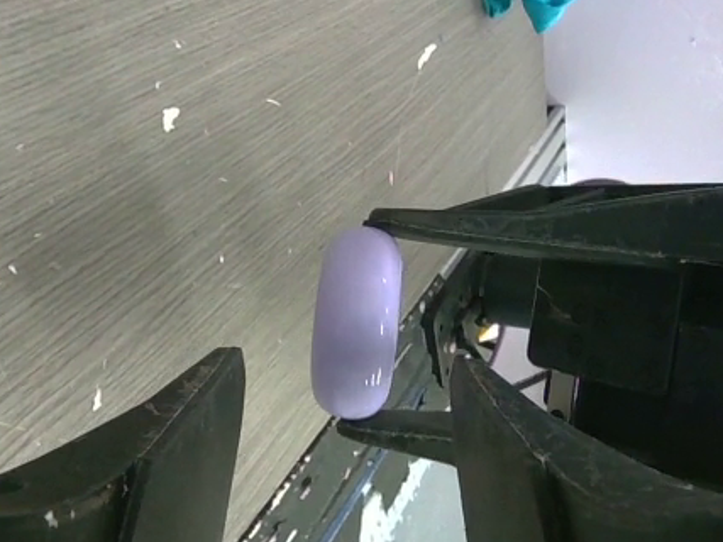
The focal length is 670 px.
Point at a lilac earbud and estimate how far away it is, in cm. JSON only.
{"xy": [359, 293], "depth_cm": 15.0}
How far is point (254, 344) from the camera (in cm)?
30.8
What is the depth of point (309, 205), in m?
0.334
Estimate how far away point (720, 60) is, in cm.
63.7
